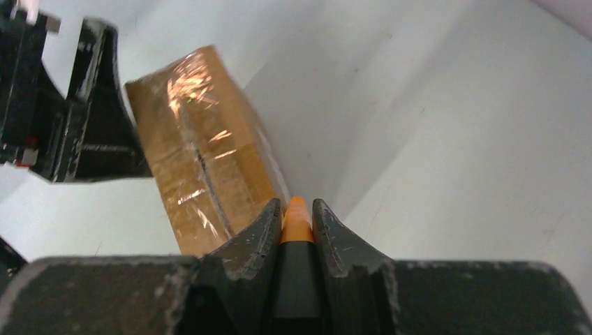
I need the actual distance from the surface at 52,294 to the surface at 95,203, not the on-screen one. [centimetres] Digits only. 42
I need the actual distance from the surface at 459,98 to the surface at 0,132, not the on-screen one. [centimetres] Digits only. 46
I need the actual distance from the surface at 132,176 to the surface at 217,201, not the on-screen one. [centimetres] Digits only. 8
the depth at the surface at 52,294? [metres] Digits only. 0.03
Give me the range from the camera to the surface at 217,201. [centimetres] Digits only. 21
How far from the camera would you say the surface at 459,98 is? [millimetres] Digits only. 407
